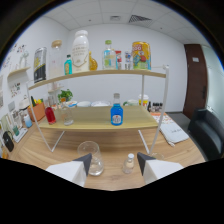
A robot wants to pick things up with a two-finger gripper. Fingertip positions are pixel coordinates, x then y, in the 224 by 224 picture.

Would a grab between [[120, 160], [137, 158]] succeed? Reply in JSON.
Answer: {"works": true}

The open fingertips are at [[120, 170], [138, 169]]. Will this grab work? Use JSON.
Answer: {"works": false, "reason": "misses"}

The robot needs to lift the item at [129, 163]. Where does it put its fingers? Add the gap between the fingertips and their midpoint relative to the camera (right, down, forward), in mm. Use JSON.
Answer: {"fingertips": [[119, 162], [139, 160]], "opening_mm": 67, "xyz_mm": [56, 157, 244]}

